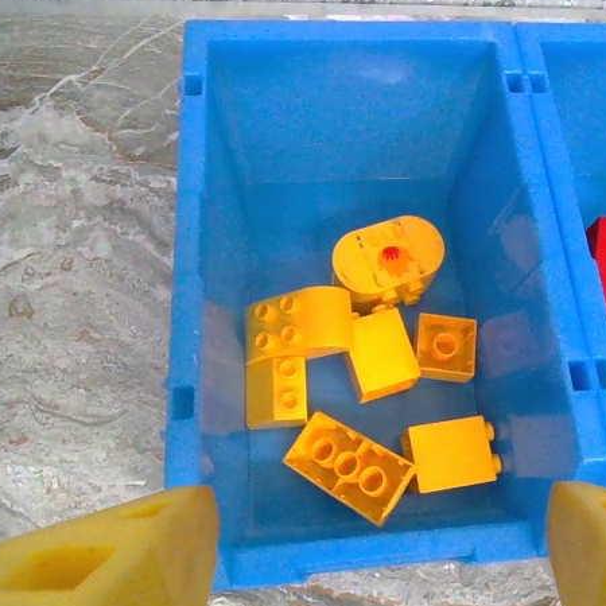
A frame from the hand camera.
Scanning this image right to left, as in Arabic, would you reach the square yellow brick seen at (x=445, y=337) before or after the centre?
(1) before
(2) after
Answer: (1)
If this photo were rotated 90 degrees clockwise, would the square yellow brick seen at (x=445, y=337) end up nearer the bottom or top?
(1) bottom
(2) top
Answer: (1)
